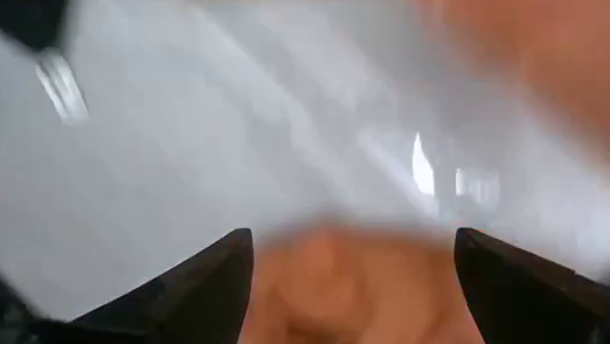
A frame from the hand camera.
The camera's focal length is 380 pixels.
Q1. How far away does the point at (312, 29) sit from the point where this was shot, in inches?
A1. 12.2

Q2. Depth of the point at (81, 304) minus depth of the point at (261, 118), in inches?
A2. 4.3

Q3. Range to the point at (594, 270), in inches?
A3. 11.6

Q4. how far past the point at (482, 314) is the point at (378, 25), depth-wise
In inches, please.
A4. 8.1

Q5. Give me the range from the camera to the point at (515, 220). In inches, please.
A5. 11.9

